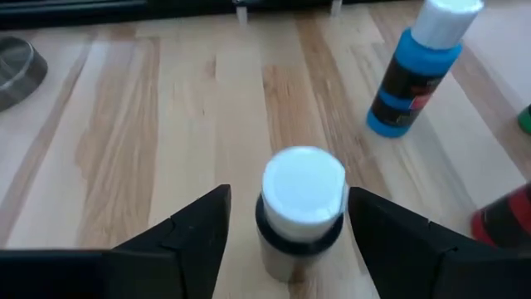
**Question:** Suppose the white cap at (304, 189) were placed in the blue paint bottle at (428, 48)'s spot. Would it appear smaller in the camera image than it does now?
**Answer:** yes

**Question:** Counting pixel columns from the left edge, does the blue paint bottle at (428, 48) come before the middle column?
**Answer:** no

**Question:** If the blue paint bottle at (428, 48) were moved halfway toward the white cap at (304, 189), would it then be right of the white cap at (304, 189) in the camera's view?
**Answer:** yes

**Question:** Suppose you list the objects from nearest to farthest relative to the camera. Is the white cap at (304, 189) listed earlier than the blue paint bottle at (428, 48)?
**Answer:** yes

